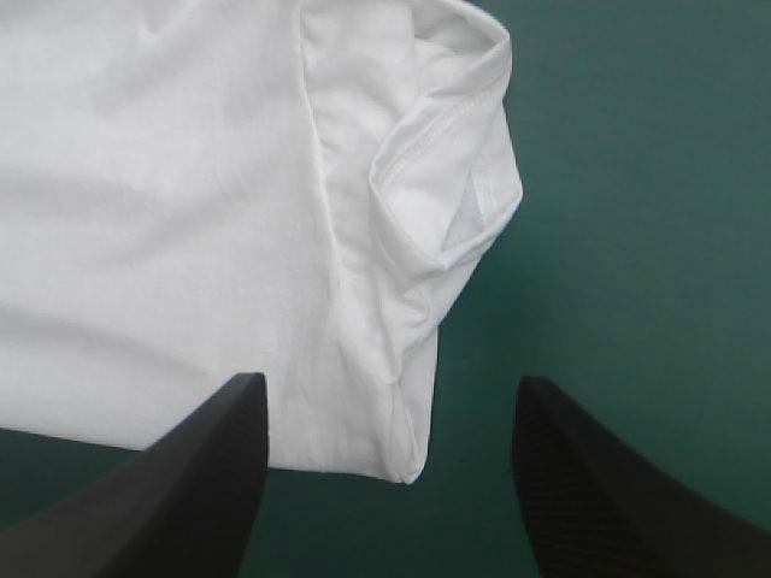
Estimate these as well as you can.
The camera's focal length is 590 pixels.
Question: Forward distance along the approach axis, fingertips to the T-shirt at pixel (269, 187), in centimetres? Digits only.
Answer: 15.6

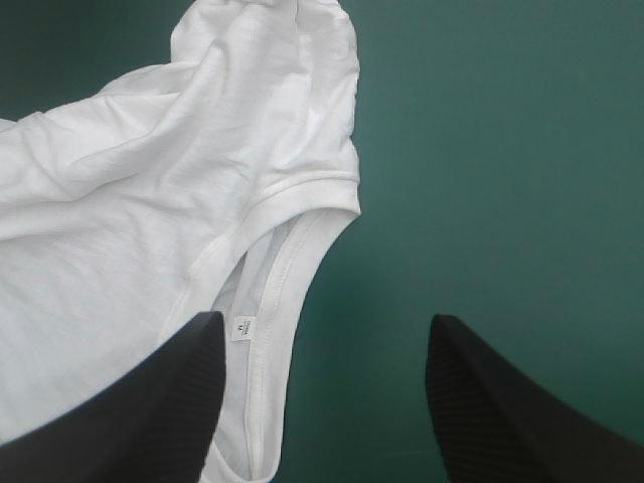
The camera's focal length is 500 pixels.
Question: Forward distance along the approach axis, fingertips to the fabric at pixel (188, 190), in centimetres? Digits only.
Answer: 20.7

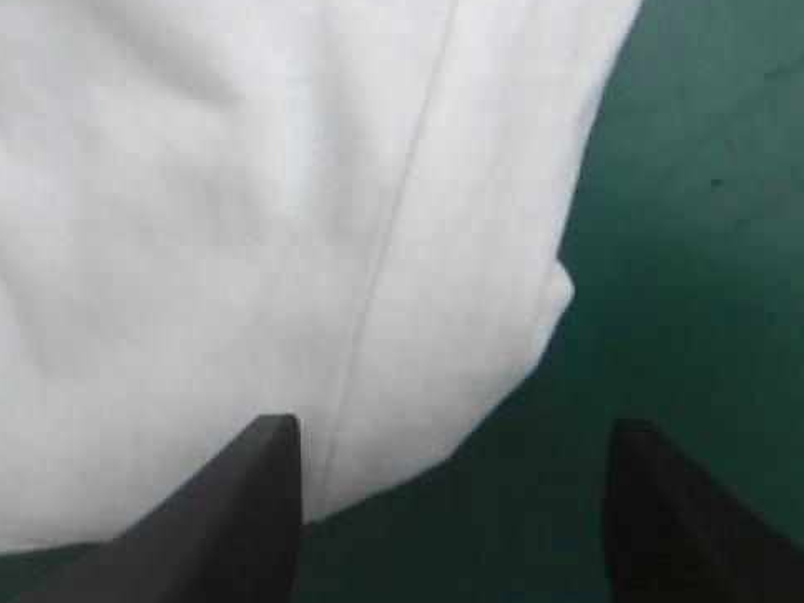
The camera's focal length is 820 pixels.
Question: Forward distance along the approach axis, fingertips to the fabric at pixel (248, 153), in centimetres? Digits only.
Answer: 2.9

